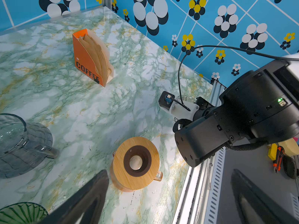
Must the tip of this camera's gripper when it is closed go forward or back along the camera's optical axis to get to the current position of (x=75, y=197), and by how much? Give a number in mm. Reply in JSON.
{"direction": "back", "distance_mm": 21}

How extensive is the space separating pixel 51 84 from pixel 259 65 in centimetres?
82.0

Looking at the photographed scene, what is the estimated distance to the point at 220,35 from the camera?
0.518 m

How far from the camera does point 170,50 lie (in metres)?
0.700

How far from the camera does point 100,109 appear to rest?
0.424 m

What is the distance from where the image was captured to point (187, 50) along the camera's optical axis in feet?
2.120

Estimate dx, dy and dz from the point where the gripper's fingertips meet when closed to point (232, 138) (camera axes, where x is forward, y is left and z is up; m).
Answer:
(0.067, -0.102, 0.009)

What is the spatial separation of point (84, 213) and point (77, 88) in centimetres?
41.6

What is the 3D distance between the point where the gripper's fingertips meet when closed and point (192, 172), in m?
0.365

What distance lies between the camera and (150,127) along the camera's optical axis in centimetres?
43.8

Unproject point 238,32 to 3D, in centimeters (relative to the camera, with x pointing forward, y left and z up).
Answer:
(47.6, -38.7, 32.3)

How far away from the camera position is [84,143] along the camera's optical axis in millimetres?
372

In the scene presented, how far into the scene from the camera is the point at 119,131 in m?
0.408

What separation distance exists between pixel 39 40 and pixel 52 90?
7.96 inches

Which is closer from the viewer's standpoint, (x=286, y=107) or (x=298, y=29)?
(x=286, y=107)

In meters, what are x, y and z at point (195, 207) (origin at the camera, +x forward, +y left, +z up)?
(0.364, -0.136, -0.258)

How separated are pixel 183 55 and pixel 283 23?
428mm

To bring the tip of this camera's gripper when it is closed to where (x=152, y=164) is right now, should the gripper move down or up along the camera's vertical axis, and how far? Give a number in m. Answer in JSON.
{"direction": "down", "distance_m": 0.064}

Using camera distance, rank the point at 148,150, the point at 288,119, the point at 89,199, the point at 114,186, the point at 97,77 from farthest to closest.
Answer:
the point at 97,77, the point at 114,186, the point at 148,150, the point at 288,119, the point at 89,199

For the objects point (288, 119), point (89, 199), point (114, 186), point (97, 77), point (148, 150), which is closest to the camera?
point (89, 199)

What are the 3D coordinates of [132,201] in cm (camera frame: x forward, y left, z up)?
(34.0, 3.8, -20.8)

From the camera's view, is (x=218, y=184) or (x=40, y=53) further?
(x=40, y=53)

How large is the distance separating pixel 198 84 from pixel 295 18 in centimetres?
41.4

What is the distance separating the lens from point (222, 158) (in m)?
0.454

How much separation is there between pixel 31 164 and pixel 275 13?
836 mm

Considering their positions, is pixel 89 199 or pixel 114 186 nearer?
pixel 89 199

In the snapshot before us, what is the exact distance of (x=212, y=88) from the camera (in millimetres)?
625
